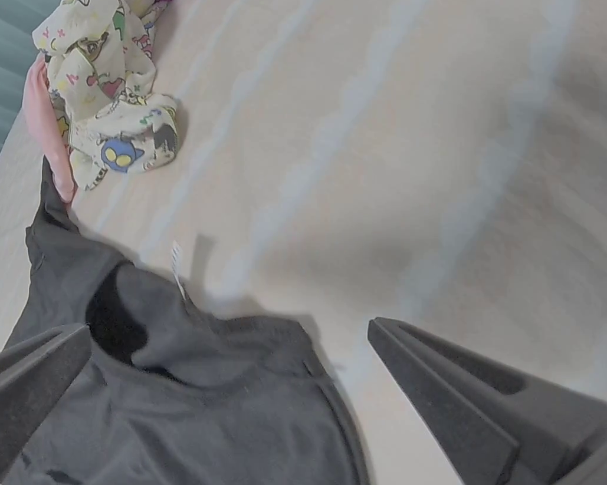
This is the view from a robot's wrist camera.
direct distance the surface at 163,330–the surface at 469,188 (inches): 7
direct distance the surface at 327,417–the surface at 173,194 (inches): 7
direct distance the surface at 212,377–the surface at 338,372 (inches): 3
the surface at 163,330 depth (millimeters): 176
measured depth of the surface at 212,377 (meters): 0.16
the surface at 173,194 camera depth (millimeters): 205
